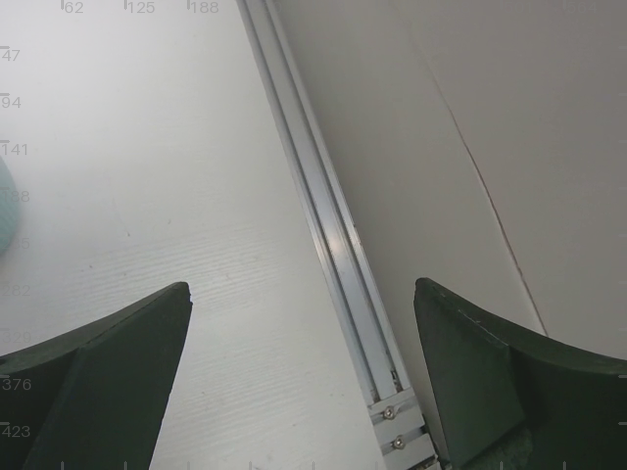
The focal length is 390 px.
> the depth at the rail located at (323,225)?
The camera is 44.5cm from the rail located at (323,225).
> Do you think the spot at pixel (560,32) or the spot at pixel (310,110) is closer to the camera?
The spot at pixel (560,32) is nearer.
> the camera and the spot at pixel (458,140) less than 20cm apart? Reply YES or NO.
NO
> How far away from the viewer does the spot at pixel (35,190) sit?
It's 33.6cm away.
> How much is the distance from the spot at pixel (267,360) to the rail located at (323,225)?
Straight line: 16.3cm.
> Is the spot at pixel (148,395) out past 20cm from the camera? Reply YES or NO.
NO
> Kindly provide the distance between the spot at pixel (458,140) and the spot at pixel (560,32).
Roughly 10.6cm in a straight line.
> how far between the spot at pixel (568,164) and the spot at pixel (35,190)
Roughly 42.4cm in a straight line.
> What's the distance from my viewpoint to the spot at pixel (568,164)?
It's about 25.9cm away.
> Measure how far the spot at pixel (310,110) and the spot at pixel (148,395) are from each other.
About 44.5cm, straight-line.
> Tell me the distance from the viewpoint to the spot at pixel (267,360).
It's roughly 35.9cm from the lens.
